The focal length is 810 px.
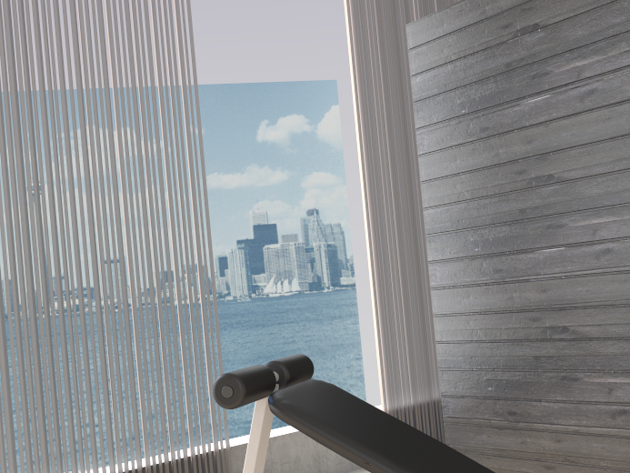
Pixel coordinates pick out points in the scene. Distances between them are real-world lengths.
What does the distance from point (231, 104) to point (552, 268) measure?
30887 millimetres

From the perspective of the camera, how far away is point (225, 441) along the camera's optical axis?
3531mm

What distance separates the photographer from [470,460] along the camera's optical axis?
1.95 metres

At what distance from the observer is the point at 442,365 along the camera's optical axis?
3.72 meters

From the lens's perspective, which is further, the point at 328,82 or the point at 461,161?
the point at 328,82

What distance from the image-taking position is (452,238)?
3652mm

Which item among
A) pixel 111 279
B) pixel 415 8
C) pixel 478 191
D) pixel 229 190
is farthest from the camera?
pixel 229 190

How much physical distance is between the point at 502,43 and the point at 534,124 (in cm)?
39

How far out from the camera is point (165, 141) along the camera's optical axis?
352cm

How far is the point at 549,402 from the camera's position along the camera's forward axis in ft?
10.7

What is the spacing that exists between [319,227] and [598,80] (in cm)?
3034

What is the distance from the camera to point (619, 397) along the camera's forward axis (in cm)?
299

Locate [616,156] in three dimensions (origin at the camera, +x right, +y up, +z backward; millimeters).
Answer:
(1139, 302, -2989)

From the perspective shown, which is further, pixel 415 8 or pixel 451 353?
pixel 415 8

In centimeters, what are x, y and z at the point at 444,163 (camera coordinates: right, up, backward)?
(59, 34, -368)

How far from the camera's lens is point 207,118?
109 ft

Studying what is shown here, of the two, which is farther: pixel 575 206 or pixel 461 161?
pixel 461 161

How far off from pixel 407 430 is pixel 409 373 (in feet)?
7.68

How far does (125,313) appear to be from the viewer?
3317 millimetres

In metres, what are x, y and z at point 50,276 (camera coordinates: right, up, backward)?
(-1.00, -0.15, -3.15)

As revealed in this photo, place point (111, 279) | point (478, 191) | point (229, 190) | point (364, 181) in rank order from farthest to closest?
point (229, 190) > point (364, 181) > point (478, 191) > point (111, 279)

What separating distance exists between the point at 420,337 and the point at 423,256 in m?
0.44

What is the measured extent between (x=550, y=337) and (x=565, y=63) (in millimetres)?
1100
